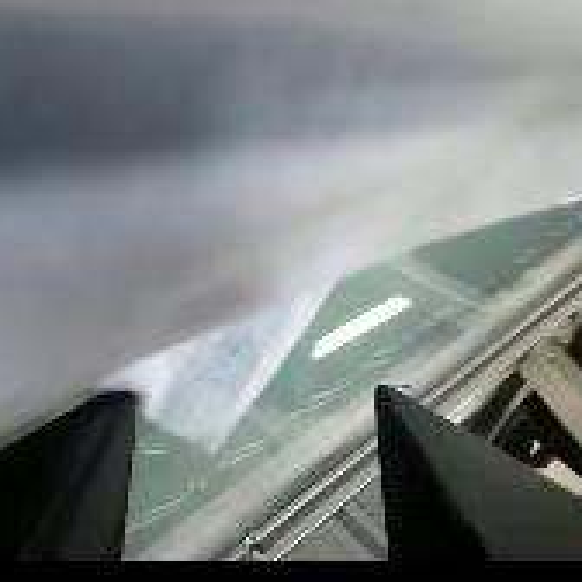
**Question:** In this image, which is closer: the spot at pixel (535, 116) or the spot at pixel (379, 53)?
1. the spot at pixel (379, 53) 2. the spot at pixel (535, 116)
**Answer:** 1. the spot at pixel (379, 53)

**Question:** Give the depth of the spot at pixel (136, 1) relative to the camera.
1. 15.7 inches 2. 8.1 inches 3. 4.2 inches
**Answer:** 3. 4.2 inches

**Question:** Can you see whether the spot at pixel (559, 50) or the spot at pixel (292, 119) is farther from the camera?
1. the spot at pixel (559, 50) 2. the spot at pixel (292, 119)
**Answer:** 1. the spot at pixel (559, 50)

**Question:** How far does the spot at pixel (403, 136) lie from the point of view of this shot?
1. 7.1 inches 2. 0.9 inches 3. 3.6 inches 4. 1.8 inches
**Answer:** 1. 7.1 inches

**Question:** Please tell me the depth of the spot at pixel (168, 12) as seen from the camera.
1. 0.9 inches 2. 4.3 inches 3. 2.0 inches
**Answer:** 2. 4.3 inches

